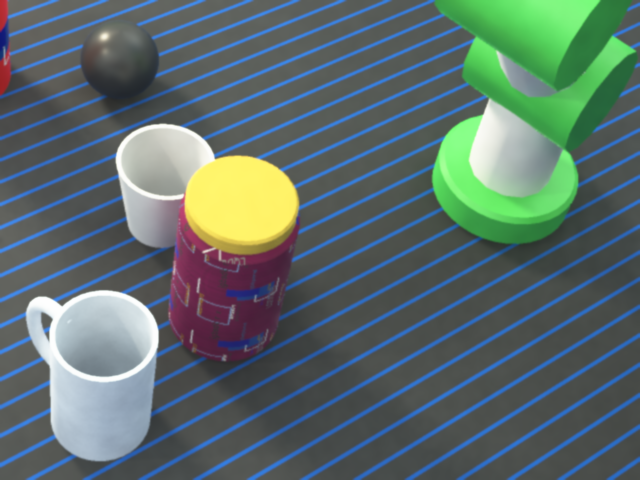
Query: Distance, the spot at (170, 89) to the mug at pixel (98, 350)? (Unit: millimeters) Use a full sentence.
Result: The straight-line distance between the spot at (170, 89) and the mug at pixel (98, 350) is 304 mm.
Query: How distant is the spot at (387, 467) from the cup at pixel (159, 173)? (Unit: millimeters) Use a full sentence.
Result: The spot at (387, 467) lies at a distance from the cup at pixel (159, 173) of about 301 mm.
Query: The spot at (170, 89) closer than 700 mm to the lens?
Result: no
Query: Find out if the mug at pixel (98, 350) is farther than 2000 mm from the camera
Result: no
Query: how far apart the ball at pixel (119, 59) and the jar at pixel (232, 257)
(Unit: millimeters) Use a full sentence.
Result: The Euclidean distance from the ball at pixel (119, 59) to the jar at pixel (232, 257) measures 278 mm.
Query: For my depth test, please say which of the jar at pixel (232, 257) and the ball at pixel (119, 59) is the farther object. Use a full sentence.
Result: In this photo, of the jar at pixel (232, 257) and the ball at pixel (119, 59), the more distant one is the ball.
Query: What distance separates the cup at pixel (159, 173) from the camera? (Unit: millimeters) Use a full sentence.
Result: The estimated depth of the cup at pixel (159, 173) from the camera is 1090 mm.
